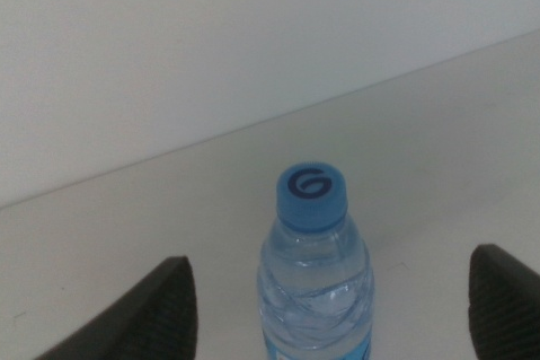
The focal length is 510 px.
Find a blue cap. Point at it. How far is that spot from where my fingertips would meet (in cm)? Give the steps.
Where the fingertips would meet: pixel (338, 289), depth ≈ 11.9 cm
Blue cap: pixel (310, 186), depth ≈ 22.6 cm
Ahead = object depth − fingertip depth = 22.6 − 11.9 = 10.7 cm
Right of the fingertips ≈ -0.9 cm
Down from the fingertips ≈ -1.8 cm
Distance = √(ahead² + right² + down²) = √(10.7² + (-0.9)² + (-1.8)²) = 10.9 cm
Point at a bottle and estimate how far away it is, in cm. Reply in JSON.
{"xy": [315, 280], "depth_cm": 24.7}
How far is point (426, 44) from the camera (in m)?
0.577
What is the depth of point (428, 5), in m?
0.543
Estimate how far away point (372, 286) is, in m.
0.373
